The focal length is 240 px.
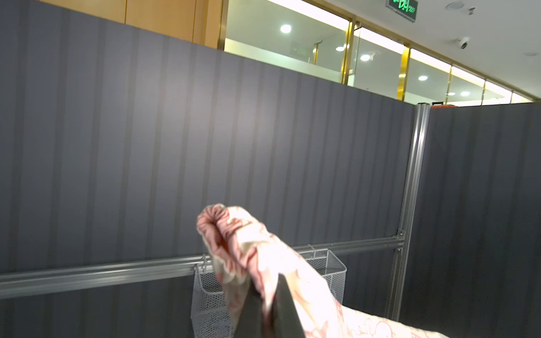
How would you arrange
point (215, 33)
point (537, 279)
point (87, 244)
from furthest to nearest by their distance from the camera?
point (215, 33) > point (537, 279) > point (87, 244)

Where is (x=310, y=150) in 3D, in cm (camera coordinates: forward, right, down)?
(67.2, 11.2, -5.2)

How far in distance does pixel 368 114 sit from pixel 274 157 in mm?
341

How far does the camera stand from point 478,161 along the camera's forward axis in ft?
2.291

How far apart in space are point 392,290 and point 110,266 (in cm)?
95.5

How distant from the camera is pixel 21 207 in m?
0.412

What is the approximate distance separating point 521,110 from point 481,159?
0.146 meters

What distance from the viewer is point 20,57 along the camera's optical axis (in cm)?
36.8

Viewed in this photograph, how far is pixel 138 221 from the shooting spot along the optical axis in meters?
0.504

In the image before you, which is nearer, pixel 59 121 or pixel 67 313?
pixel 59 121

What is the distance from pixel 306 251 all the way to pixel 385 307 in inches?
19.95

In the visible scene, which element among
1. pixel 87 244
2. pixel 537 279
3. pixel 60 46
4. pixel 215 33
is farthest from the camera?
pixel 215 33

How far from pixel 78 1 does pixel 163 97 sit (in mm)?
1267

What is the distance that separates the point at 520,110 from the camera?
2.024ft

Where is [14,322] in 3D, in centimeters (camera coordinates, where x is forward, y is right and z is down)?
(45.3, -47.4, 26.4)

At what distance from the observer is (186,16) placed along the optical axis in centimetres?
144.3

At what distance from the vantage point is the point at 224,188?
0.579 m

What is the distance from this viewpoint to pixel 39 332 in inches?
18.80

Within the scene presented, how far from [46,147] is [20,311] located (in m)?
0.295

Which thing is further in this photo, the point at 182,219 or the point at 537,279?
the point at 537,279

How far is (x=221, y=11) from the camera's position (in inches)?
54.81

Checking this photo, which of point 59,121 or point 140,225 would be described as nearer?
point 59,121

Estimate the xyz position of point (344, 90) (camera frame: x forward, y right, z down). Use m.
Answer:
(0.682, 0.214, -0.216)
